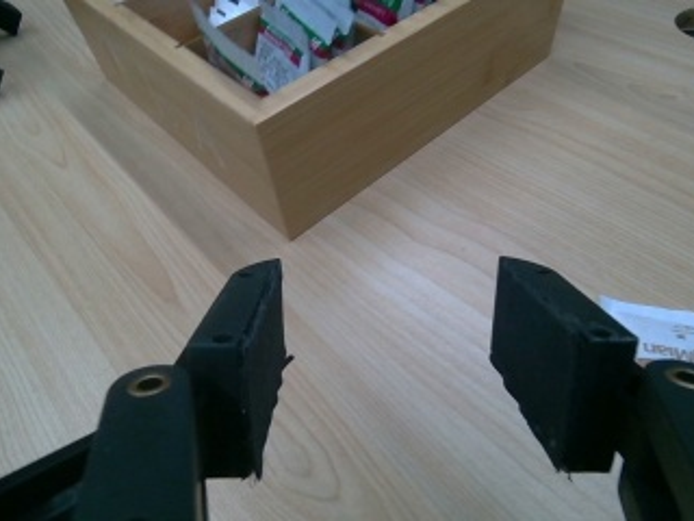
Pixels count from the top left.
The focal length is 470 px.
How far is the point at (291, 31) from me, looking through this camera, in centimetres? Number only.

22.3

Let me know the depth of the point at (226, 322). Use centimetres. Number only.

7.7

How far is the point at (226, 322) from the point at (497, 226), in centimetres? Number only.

19.1

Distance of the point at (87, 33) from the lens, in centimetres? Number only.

31.7

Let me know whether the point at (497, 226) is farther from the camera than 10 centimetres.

yes

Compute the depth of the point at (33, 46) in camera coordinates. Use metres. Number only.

0.399

